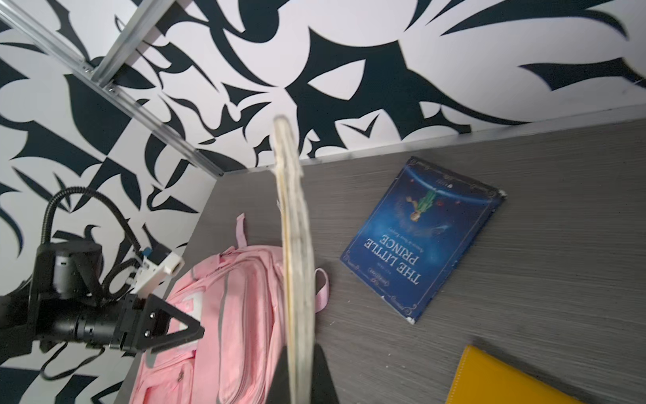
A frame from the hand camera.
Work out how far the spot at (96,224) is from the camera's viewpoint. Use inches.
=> 26.3 in
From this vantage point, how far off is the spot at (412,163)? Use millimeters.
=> 465 mm
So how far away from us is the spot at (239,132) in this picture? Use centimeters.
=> 69.8 cm
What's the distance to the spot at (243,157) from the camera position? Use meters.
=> 0.803 m
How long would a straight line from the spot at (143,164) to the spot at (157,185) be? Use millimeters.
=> 72 mm
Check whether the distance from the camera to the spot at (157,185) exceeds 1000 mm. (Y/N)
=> N
